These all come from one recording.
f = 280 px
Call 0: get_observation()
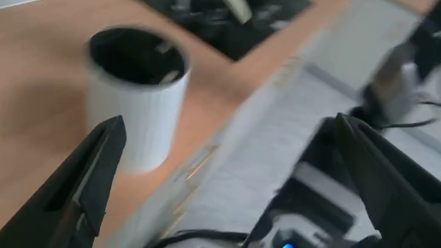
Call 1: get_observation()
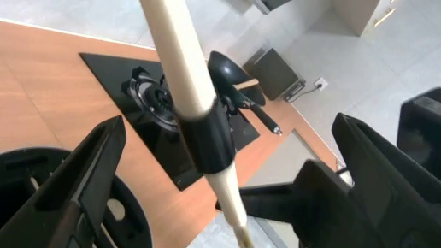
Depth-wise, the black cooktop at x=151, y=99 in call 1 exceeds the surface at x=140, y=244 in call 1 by 439 millimetres.
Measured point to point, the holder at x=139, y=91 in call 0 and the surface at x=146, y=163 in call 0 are 173 millimetres apart.
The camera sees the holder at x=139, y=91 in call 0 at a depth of 339 millimetres.
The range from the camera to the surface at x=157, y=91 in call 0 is 350 millimetres.
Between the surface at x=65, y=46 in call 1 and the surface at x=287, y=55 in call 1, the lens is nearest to the surface at x=65, y=46 in call 1.
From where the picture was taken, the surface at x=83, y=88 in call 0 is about 574 millimetres away.
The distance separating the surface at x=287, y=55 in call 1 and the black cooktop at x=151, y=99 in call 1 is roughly 1435 millimetres.
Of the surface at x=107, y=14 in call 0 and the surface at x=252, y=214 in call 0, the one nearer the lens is the surface at x=107, y=14 in call 0.
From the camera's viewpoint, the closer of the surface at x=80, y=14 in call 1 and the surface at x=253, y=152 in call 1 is the surface at x=80, y=14 in call 1.
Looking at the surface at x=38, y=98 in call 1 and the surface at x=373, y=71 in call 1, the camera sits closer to the surface at x=38, y=98 in call 1.
